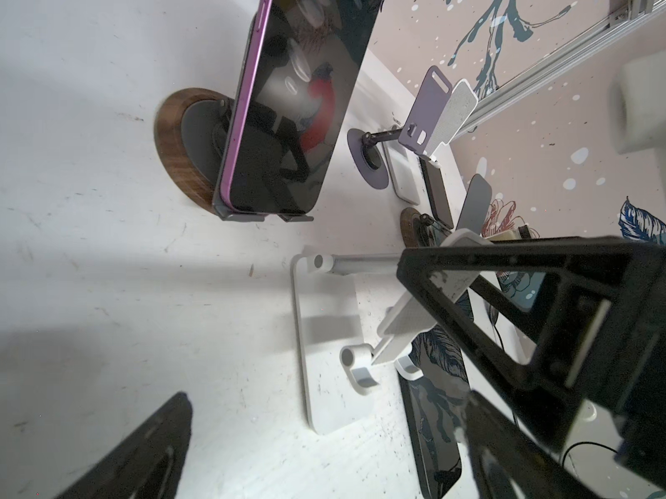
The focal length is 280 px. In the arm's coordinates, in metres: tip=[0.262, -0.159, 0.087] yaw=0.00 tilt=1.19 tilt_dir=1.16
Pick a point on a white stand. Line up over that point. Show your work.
White stand: at (325, 359)
Going straight down, the gripper lands at: (216, 410)
Error right in the picture ≈ 0.074 m
Error up in the picture ≈ 0.033 m
Picture right, in the arm's axes = (cos(yaw), sin(yaw)) = (cos(0.00), sin(0.00)) = (1.000, 0.000)
Picture up, in the arm's axes = (-sin(yaw), cos(yaw)) = (0.000, 1.000)
Move = error right · picture right + error up · picture up = 0.074 · (1.000, 0.000) + 0.033 · (0.000, 1.000) = (0.074, 0.033) m
Goal = tip + move = (0.262, -0.159) + (0.074, 0.033) = (0.336, -0.126) m
Distance to move = √(0.074² + 0.033²) = 0.081 m
Lined up before moving (within 0.02 m)? 0.081 ≥ 0.02, so no
